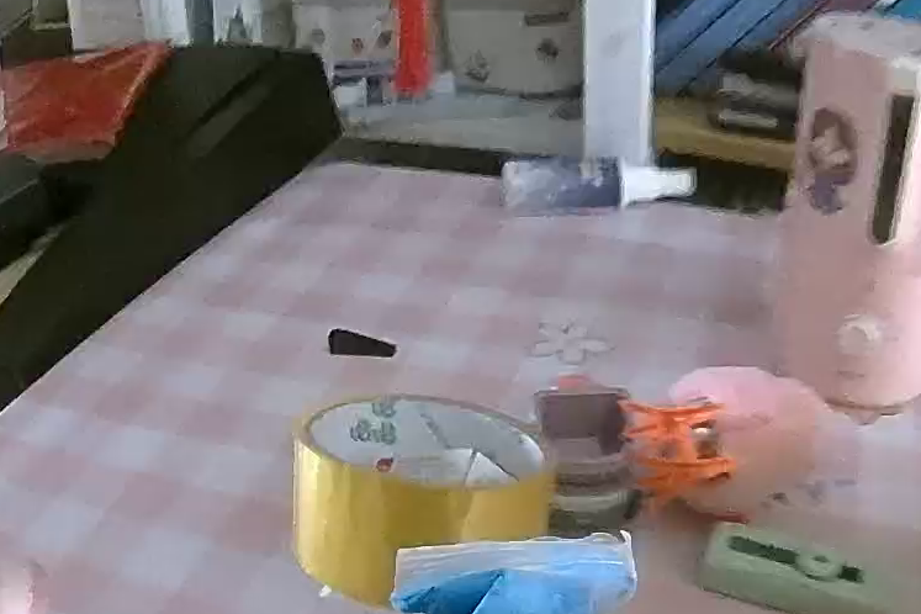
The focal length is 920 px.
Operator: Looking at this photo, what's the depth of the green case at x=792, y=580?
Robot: ~30.1cm
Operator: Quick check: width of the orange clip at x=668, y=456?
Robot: ~3.3cm
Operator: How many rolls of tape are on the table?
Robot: Just one
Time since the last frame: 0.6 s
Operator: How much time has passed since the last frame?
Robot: 0.6 s have passed since the last frame.
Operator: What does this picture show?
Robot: A table with a pink and white checked cover holds a roll of tape, a bottle lying on its side, a tall pink container and various small items.
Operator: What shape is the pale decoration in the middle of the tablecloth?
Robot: A flower
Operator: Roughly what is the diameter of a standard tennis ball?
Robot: A standard tennis ball is about 6.7 cm across.
